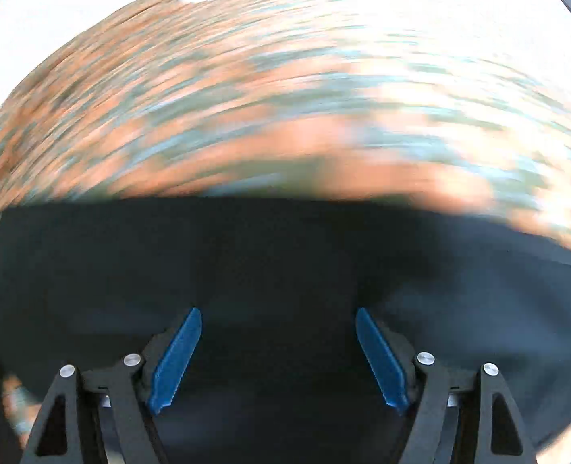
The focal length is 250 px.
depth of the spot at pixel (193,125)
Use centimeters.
20.2 cm
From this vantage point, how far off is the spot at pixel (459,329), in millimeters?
102 mm
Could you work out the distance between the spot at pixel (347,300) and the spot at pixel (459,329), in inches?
2.7 in
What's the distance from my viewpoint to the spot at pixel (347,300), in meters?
0.124 m
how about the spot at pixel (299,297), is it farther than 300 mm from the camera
nope
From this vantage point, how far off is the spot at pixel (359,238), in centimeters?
13.4 cm
